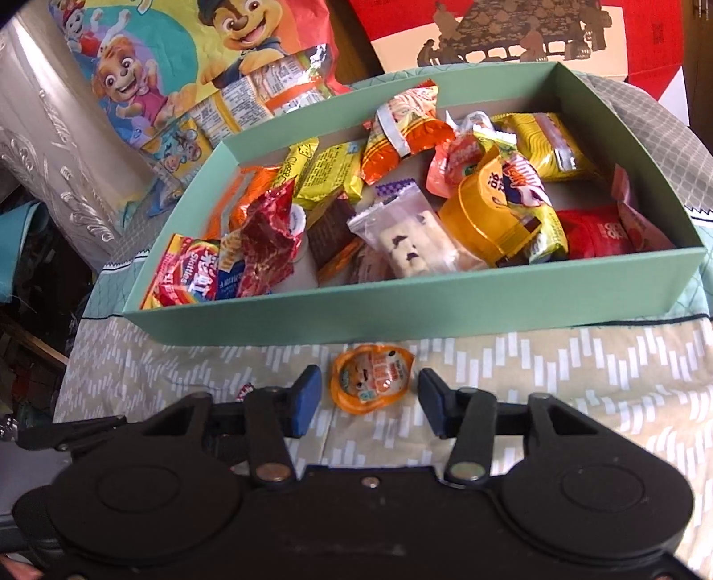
From where the camera is, is the surface at (x=219, y=91) the more distant one compared to the surface at (x=258, y=366)? yes
From where the camera is, is the surface at (x=600, y=402) the more distant one compared to the surface at (x=546, y=135)? no
From where the camera is, is the surface at (x=492, y=358) the more distant one compared to the surface at (x=160, y=80)? no
If I'm looking through this camera, how far away is the surface at (x=268, y=78)? Tell me briefly. Its depth is about 11.9 in.
